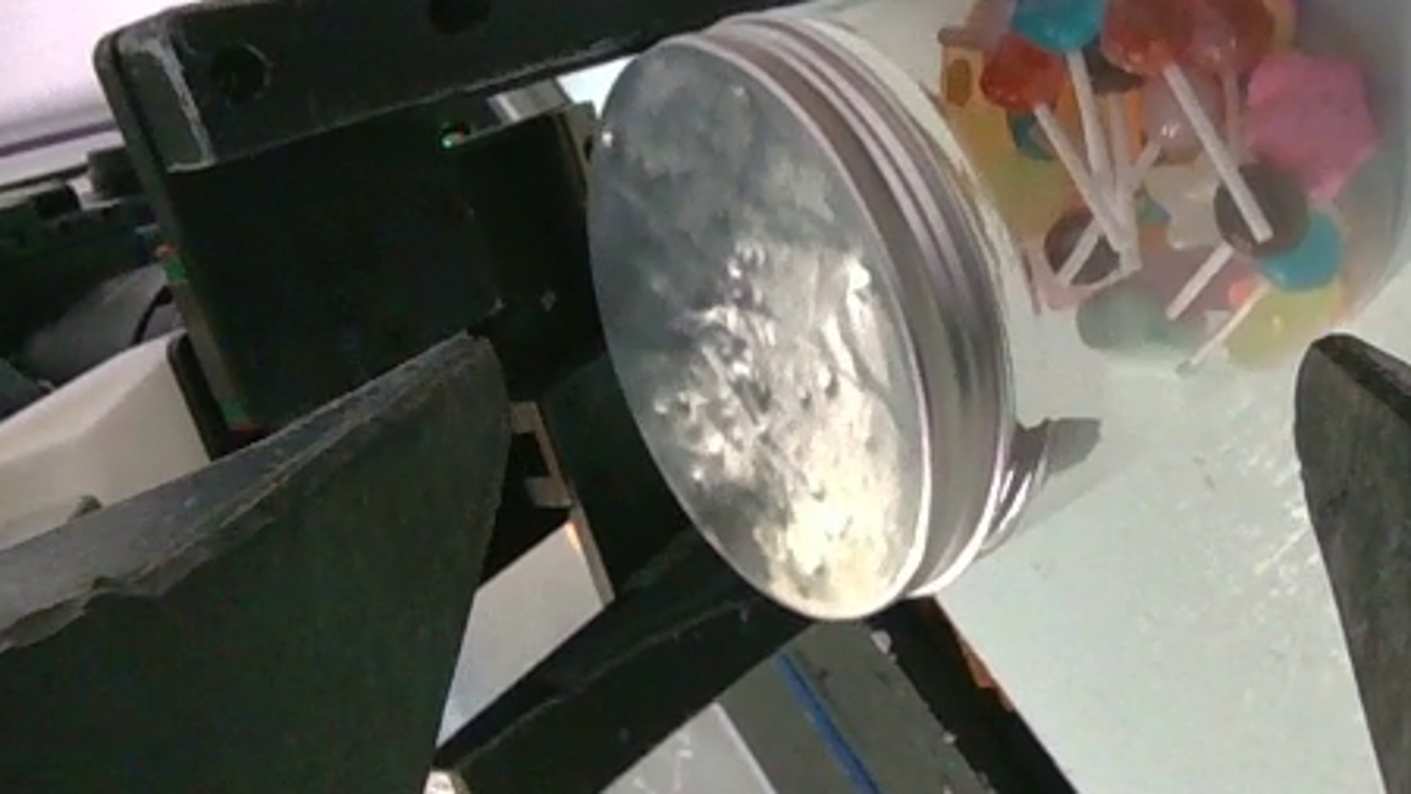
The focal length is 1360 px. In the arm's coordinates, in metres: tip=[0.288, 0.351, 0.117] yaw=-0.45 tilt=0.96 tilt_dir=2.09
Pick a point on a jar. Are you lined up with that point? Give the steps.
Jar: pixel (895, 252)
Spot straight below the gripper: (992, 320)
Error right in the picture ~ -0.008 m
Error up in the picture ~ 0.008 m
Picture right, in the arm's axes = (cos(yaw), sin(yaw)) = (cos(-0.45), sin(-0.45)) = (0.900, -0.435)
Picture up, in the arm's axes = (-sin(yaw), cos(yaw)) = (0.435, 0.900)
Move = error right * picture right + error up * picture up = -0.008 * (0.900, -0.435) + 0.008 * (0.435, 0.900) = (-0.004, 0.011) m
New position = tip + move = (0.288, 0.351) + (-0.004, 0.011) = (0.284, 0.362) m
Length of the move = sqrt((-0.004)**2 + 0.011**2) = 0.012 m
Lined up (within 0.02 m)? 0.012 < 0.02, so yes
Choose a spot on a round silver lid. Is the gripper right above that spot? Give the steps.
Round silver lid: pixel (757, 299)
Spot straight below the gripper: (992, 320)
Error right in the picture ~ -0.034 m
Error up in the picture ~ -0.006 m
Picture right, in the arm's axes = (cos(yaw), sin(yaw)) = (cos(-0.45), sin(-0.45)) = (0.900, -0.435)
Picture up, in the arm's axes = (-sin(yaw), cos(yaw)) = (0.435, 0.900)
Move = error right * picture right + error up * picture up = -0.034 * (0.900, -0.435) + (-0.006) * (0.435, 0.900) = (-0.033, 0.009) m
New position = tip + move = (0.288, 0.351) + (-0.033, 0.009) = (0.255, 0.360) m
Length of the move = sqrt((-0.033)**2 + 0.009**2) = 0.034 m
Lined up (within 0.02 m)? 0.034 >= 0.02, so no
